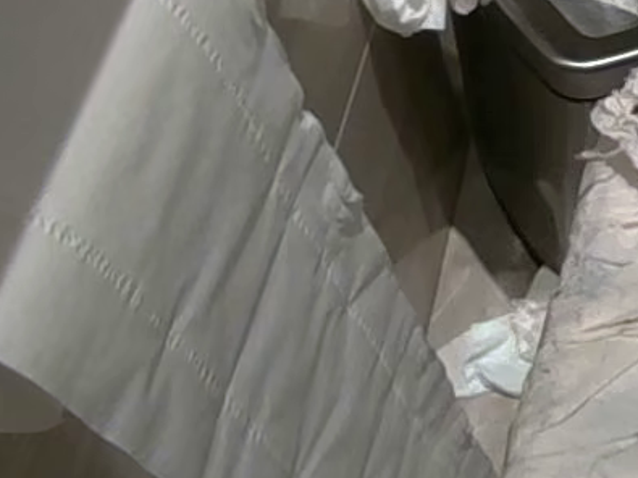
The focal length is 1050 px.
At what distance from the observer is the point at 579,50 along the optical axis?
57.0 cm

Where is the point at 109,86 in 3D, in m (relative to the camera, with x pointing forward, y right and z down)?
(0.214, -0.038, -0.029)

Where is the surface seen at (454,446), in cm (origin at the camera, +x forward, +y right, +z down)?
(43.0, 5.5, 8.3)

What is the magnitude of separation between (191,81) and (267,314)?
0.069 metres

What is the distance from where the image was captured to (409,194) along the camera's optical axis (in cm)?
74.8

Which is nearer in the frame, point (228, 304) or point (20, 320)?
point (20, 320)

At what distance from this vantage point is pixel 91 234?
0.209 m

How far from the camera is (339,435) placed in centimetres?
32.8

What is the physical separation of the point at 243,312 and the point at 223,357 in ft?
0.039

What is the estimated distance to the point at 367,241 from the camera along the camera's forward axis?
329 millimetres

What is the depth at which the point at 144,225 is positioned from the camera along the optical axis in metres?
0.224

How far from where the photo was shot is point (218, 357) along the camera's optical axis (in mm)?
257

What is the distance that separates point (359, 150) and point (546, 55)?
0.425 ft

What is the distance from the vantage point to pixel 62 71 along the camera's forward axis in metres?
0.209

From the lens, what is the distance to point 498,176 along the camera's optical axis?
73.9 cm

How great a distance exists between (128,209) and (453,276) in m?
0.643

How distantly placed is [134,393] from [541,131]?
44.9cm

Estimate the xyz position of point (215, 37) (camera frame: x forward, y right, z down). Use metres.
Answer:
(0.238, -0.021, -0.044)

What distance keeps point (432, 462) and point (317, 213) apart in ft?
0.492
